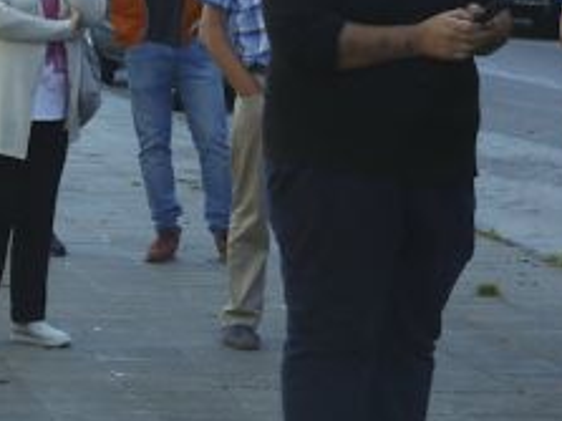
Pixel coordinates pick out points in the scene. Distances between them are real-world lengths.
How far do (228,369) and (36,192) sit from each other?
0.94 metres

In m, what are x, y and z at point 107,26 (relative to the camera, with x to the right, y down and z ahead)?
(-0.67, -0.71, 8.83)

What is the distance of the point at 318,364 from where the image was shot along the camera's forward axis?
5.45 metres

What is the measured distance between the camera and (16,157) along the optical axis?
26.3ft

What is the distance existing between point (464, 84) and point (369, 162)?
1.01ft

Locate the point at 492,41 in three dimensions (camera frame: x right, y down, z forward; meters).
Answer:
(0.47, -0.38, 5.23)

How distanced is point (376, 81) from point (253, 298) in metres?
3.08

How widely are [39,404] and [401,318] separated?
1.96m

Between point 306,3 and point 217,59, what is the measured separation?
2922 mm

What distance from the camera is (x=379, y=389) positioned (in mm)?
5706

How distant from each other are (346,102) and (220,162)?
173 inches

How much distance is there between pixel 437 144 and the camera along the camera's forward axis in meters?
5.47

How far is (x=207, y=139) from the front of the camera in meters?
9.75

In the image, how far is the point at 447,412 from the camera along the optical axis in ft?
24.2

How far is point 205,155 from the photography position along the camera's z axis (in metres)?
9.78

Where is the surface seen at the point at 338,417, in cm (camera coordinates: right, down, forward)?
(13, 49, 547)

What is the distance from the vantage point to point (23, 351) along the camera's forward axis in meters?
8.13

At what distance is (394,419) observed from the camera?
18.7ft
